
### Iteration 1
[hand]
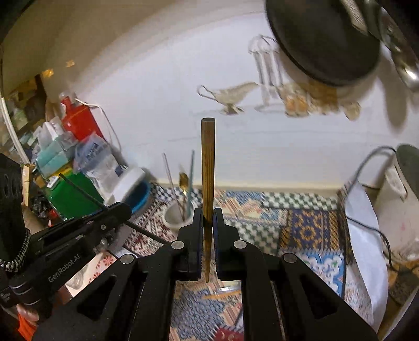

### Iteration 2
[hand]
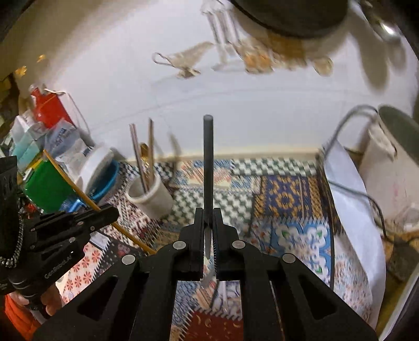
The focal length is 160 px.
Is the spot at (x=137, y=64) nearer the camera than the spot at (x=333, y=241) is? Nope
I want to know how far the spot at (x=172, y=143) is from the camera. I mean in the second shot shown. 18.0 inches
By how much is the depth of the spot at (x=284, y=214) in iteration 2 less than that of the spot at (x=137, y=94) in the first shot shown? 3.0 inches
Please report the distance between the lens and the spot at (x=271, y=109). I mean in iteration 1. 12.0 inches
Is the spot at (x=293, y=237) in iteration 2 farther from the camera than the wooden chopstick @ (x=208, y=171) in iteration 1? Yep
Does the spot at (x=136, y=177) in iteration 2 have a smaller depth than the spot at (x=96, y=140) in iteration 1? Yep
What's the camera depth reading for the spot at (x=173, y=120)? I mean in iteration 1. 16.1 inches
